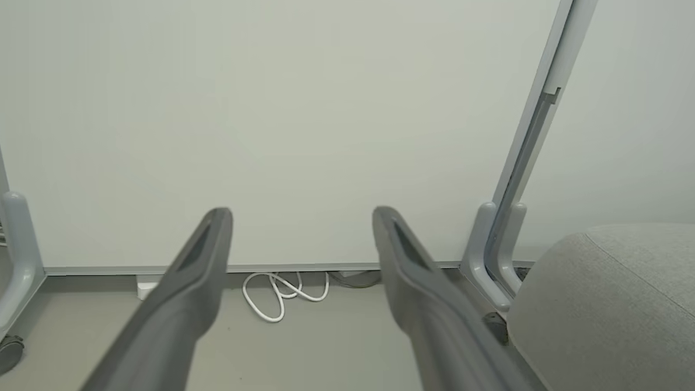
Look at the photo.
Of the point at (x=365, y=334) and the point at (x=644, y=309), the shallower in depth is the point at (x=644, y=309).
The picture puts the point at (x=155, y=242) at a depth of 0.726 m.
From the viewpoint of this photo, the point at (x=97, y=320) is 0.693 m away.
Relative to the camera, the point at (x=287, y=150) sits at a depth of 0.705 m.
